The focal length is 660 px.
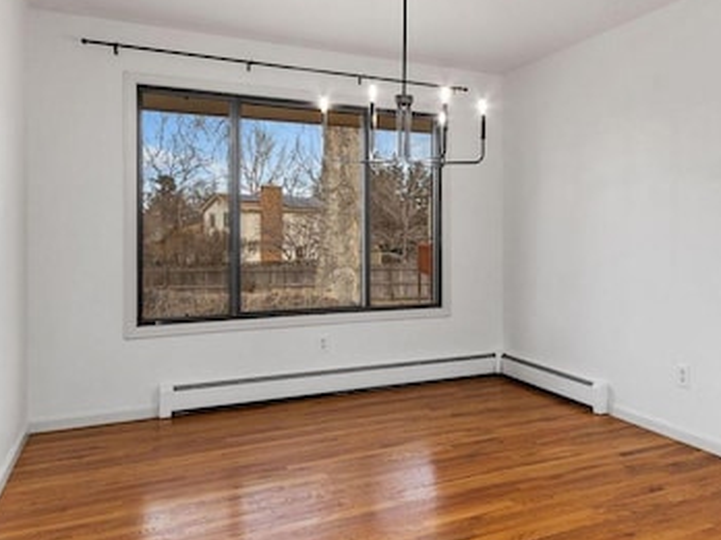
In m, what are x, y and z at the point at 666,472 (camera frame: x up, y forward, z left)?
(-1.02, 3.11, -1.53)

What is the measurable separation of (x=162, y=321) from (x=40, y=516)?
180 cm

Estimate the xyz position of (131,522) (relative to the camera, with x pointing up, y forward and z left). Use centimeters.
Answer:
(-104, 292, 92)

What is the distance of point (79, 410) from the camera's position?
446cm

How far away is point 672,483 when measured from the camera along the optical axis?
2.97 meters

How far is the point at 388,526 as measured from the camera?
271cm

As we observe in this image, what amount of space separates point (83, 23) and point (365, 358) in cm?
290

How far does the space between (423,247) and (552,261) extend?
109cm

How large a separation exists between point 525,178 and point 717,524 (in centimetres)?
315

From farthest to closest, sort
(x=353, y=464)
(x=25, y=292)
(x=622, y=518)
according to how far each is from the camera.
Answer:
(x=25, y=292) > (x=353, y=464) > (x=622, y=518)

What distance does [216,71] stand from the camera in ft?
15.5

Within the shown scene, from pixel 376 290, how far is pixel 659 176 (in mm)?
2386

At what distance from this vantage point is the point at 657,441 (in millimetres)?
3581

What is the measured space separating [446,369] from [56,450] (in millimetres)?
2702

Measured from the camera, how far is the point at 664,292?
370 centimetres

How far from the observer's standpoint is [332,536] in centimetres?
265

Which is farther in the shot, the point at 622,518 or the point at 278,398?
the point at 278,398

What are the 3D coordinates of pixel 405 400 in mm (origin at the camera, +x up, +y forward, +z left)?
(-938, 4751, -341)

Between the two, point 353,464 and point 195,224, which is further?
point 195,224

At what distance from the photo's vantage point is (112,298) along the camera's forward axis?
14.9ft

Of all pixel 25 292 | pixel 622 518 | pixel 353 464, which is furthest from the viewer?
pixel 25 292

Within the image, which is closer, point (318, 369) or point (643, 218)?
point (643, 218)

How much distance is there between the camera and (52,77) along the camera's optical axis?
4378 mm
